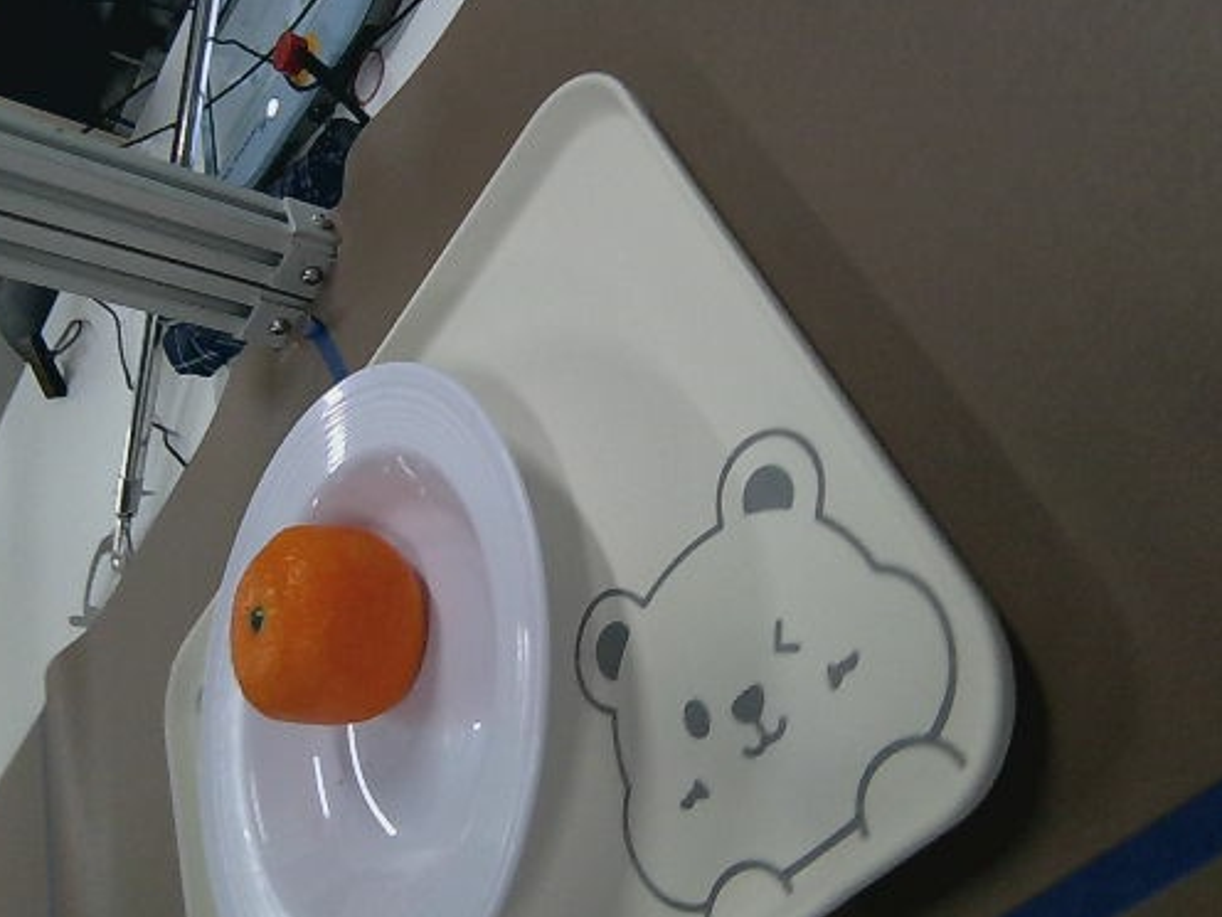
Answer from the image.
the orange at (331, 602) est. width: 6.1 cm.
